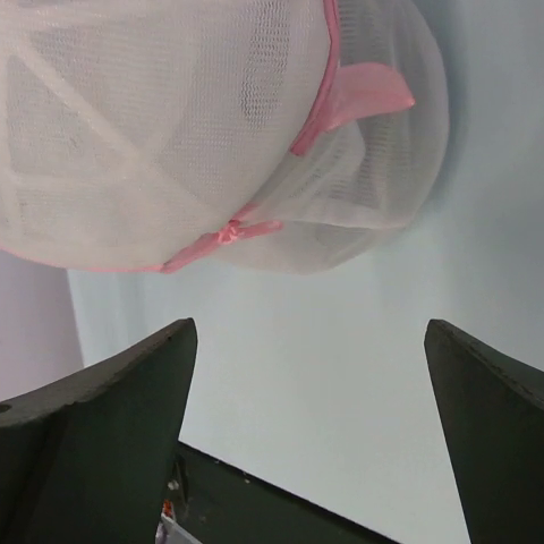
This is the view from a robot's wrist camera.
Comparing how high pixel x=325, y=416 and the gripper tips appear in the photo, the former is lower.
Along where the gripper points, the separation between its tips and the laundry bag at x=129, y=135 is 0.032 metres.
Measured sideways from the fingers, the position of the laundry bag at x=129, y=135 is 0.053 metres left.
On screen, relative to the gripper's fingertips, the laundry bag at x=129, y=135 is higher.
